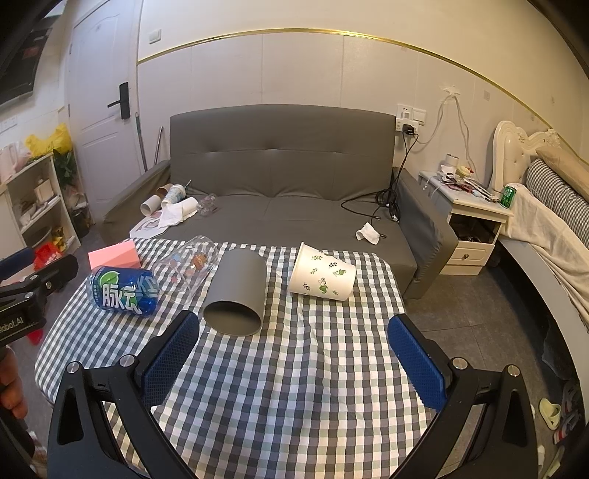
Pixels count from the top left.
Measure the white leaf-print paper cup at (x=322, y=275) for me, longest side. roughly 8.2 centimeters
